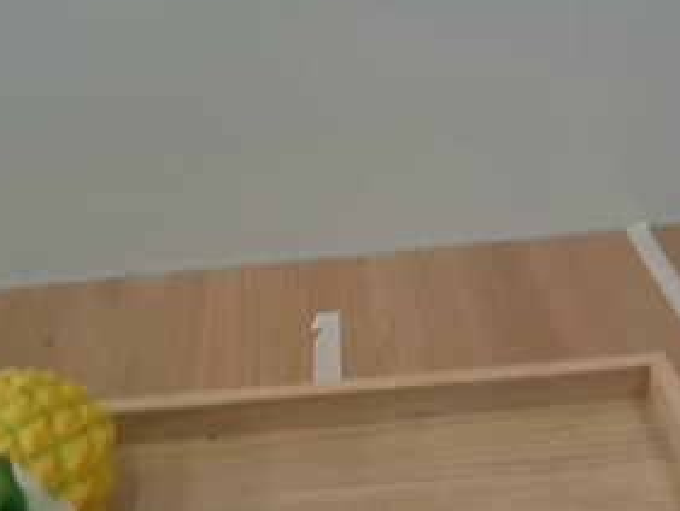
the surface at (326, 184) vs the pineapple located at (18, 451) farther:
surface at (326, 184)
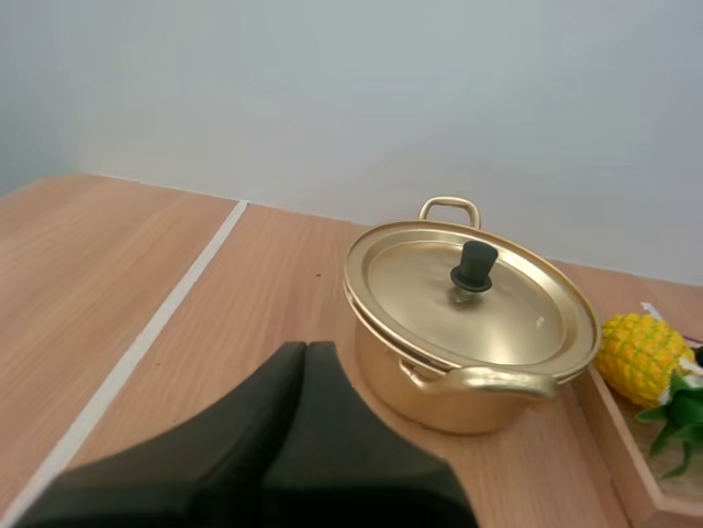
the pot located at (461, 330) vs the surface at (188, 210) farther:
surface at (188, 210)
